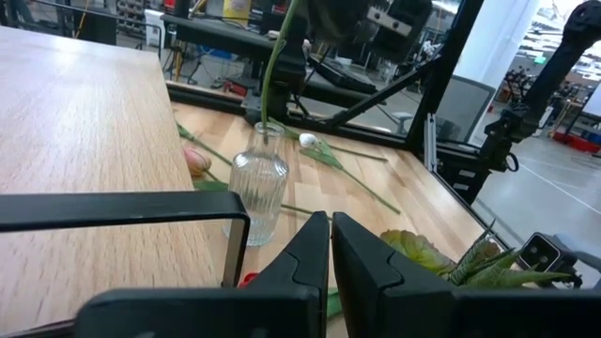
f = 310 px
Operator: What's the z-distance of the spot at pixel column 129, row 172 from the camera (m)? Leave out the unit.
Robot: 0.132
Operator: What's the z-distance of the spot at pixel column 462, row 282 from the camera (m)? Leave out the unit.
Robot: 0.230
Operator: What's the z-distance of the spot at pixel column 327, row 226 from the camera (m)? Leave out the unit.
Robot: 0.091
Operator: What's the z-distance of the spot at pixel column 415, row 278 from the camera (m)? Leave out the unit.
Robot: 0.061
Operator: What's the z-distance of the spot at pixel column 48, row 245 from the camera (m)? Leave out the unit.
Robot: 0.091
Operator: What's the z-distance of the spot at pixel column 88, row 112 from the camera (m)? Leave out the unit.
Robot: 0.170
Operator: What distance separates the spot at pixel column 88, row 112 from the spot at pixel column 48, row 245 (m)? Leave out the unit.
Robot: 0.107
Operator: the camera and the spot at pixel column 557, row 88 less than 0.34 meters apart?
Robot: Nope.
